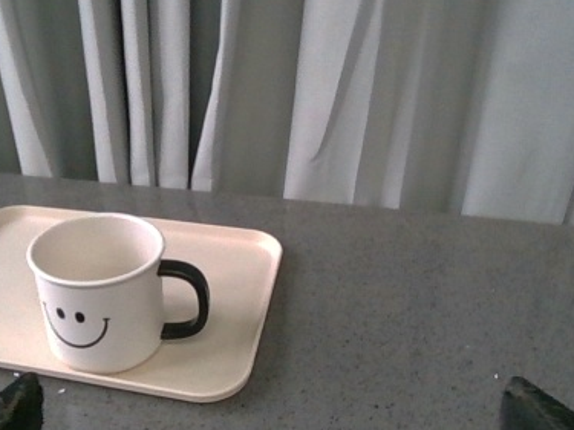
How far left/right must the TCP travel to sit in line with the mug at 97,265? Reply in plain English.
Laterally, the mug at 97,265 lies away from the gripper tips by 10.7 cm left.

Along the gripper's forward direction, how far do the fingertips have left to the mug at 97,265? Reply in plain English.
Counting only the direction the gripper points, the mug at 97,265 is ahead of the jaw tips by 33.2 cm.

The handle at 172,268 - right of the hand or not?
no

